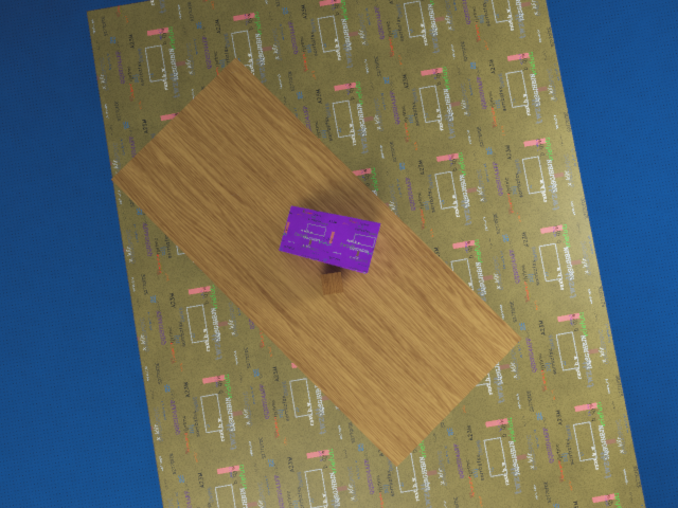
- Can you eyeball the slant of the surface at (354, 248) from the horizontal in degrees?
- 31°
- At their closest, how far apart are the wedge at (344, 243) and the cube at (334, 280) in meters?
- 0.008 metres
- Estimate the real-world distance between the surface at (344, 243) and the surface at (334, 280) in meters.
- 0.069 metres
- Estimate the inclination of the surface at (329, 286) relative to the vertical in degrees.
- 90°
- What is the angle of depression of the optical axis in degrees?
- 87°
